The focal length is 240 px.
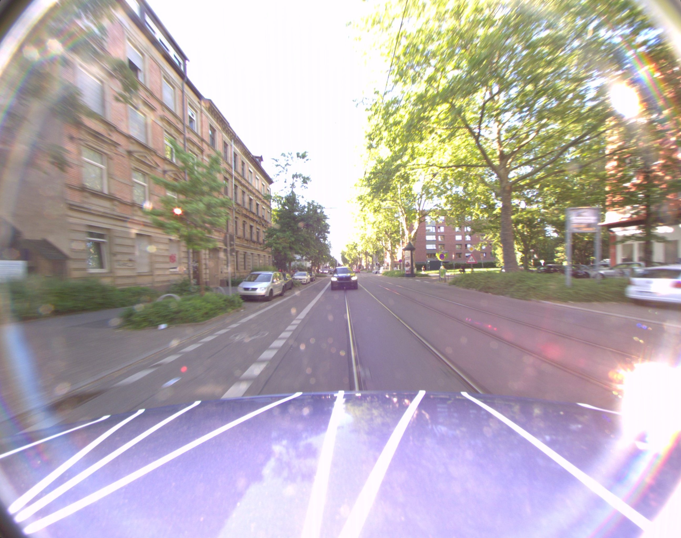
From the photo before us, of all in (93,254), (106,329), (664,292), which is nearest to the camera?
(106,329)

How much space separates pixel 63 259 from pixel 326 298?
1112 centimetres

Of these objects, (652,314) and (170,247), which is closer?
(652,314)

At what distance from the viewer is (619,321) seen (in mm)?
7097

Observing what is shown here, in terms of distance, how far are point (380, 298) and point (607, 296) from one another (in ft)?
29.4

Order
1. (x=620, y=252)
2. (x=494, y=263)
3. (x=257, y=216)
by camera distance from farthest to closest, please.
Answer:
(x=494, y=263) → (x=257, y=216) → (x=620, y=252)

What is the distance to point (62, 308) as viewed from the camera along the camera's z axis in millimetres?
7755

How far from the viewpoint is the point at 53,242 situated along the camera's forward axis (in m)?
9.39

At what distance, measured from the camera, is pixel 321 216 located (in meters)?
23.1

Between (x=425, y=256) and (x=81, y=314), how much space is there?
80.9 meters

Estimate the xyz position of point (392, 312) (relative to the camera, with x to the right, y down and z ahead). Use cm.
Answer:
(183, 145, 857)

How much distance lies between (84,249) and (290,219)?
14.8m

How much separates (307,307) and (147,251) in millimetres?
10177

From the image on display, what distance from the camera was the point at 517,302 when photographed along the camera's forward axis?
35.2ft

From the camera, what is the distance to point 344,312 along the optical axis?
29.7ft

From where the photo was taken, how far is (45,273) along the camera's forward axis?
8.82 metres

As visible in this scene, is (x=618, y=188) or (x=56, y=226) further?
(x=618, y=188)

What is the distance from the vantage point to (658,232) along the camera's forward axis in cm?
1710

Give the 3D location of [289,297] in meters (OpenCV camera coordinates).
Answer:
(-3.34, 1.68, 15.35)

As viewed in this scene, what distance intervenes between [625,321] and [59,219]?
20.1 meters

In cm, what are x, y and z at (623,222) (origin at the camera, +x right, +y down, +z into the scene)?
(2217, -390, 1883)

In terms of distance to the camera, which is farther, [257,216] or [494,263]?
[494,263]

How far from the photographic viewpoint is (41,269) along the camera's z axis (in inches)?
347
